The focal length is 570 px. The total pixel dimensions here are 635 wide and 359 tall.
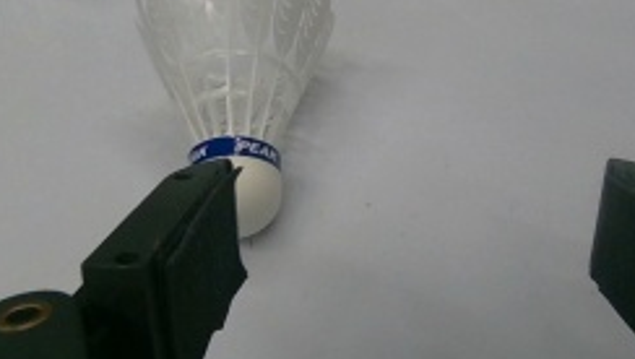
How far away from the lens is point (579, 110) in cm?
17.1

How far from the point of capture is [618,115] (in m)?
0.167

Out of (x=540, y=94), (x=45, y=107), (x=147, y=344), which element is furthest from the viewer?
(x=45, y=107)

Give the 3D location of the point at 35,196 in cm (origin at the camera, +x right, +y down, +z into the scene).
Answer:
(-9.3, 0.6, 19.6)

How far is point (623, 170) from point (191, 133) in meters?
0.114

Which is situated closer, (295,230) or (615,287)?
(615,287)

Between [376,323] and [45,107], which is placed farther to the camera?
[45,107]

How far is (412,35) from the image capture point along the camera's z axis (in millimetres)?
215

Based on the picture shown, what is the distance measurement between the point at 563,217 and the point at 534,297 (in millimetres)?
27

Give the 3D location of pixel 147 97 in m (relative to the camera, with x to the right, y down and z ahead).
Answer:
(-0.064, -0.031, 0.221)

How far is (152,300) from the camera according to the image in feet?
0.226

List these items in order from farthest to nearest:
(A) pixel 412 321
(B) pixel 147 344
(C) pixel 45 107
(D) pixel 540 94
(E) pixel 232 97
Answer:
(C) pixel 45 107 > (D) pixel 540 94 > (E) pixel 232 97 > (A) pixel 412 321 > (B) pixel 147 344

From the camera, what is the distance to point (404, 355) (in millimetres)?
132

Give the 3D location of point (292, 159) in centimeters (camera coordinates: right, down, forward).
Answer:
(-0.7, -0.6, 18.2)

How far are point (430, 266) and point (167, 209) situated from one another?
84mm

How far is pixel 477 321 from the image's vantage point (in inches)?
5.24

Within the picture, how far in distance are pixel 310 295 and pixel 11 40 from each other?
0.206 metres

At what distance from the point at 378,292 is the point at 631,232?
7.3cm

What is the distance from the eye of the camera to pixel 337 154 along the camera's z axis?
18.0 cm

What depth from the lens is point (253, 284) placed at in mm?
154

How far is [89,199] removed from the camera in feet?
0.623
